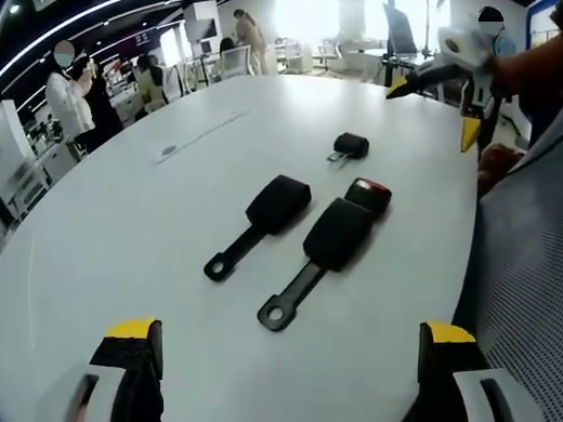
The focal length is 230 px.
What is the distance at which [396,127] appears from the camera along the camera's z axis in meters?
0.419

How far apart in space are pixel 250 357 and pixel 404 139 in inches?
16.83

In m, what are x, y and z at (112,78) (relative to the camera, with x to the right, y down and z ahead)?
(-2.416, -1.879, 2.176)

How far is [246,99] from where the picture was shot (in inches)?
25.08

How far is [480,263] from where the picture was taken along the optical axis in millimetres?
185

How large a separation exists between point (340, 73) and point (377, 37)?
0.954m

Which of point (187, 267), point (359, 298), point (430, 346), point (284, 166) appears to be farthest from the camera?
point (284, 166)

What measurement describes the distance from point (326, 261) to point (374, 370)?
0.369 ft

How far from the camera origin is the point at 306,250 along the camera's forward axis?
223mm

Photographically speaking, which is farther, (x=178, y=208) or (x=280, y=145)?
(x=280, y=145)

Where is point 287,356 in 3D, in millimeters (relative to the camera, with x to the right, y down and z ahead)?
(4, 118, 160)

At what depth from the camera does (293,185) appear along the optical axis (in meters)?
0.271

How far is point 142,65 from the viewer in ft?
5.447

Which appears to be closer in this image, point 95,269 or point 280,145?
point 95,269

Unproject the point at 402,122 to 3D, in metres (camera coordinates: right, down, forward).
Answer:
(0.266, -0.197, 0.432)

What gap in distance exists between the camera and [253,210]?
0.259 m

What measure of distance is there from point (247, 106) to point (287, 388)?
2.034 ft

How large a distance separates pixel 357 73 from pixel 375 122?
350.7cm

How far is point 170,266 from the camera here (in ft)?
0.750

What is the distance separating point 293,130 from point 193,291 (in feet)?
1.137

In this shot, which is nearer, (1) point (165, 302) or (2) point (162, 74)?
(1) point (165, 302)

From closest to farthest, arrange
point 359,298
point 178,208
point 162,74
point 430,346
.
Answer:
point 430,346, point 359,298, point 178,208, point 162,74

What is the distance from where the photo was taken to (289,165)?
346mm
